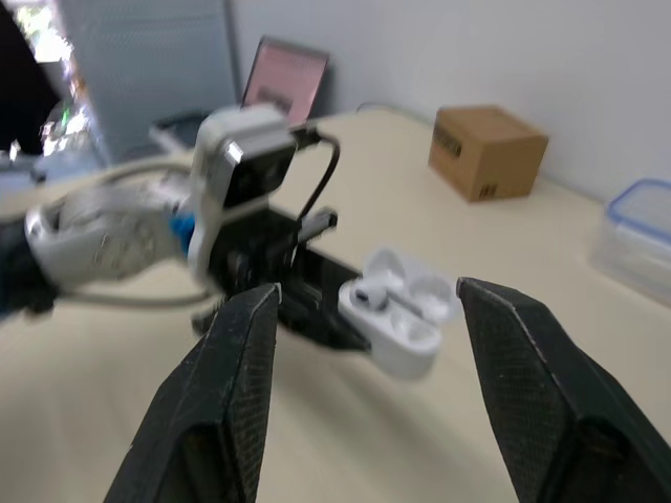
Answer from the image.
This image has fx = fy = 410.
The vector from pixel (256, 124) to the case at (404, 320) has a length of 0.127 m.
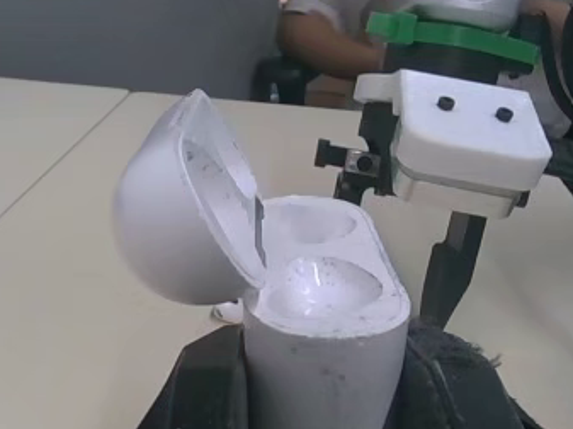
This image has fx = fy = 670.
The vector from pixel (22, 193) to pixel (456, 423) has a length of 0.397 m.
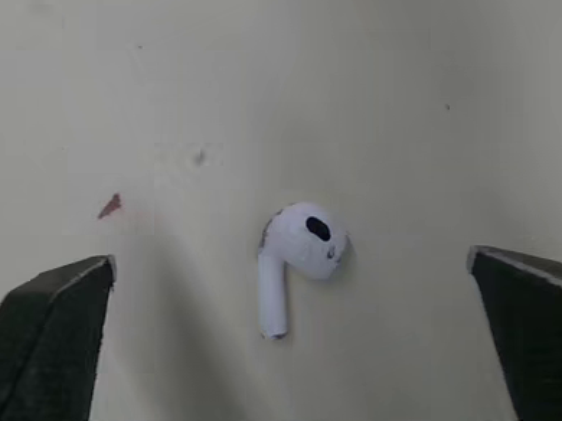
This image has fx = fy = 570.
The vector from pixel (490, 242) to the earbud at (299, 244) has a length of 0.041 m.
